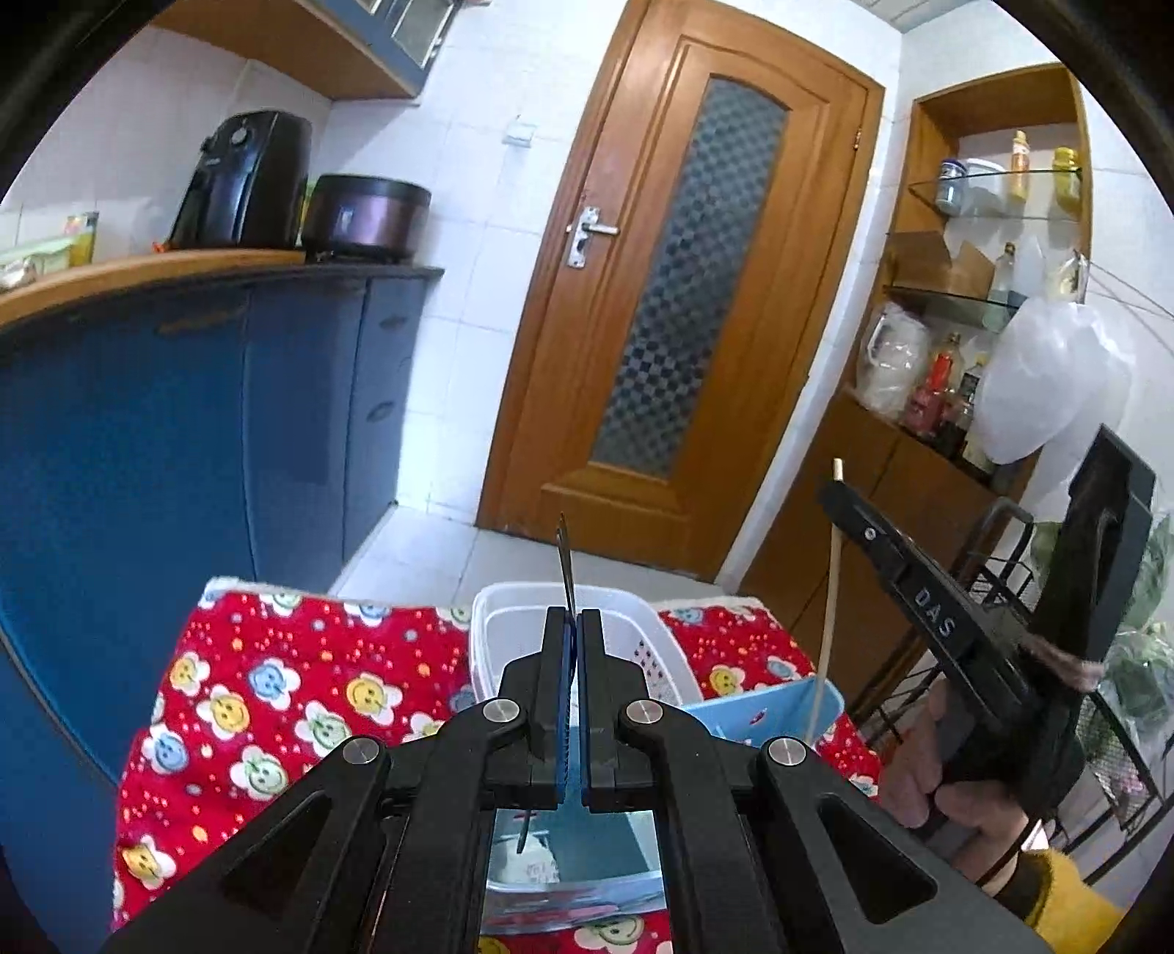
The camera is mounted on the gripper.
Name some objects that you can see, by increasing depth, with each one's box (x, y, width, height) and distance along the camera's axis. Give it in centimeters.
- white plastic basket: [470, 583, 233, 141]; 29.3 cm
- blue kitchen cabinet: [244, 277, 121, 315]; 61.0 cm
- glass bottle: [935, 355, 52, 104]; 74.8 cm
- rice cooker: [302, 175, 129, 88]; 80.4 cm
- glass bottle: [903, 333, 57, 107]; 81.5 cm
- white plastic bag: [856, 302, 74, 118]; 93.2 cm
- blue kitchen cabinet: [343, 277, 83, 284]; 96.7 cm
- wooden door: [478, 0, 402, 578]; 105.2 cm

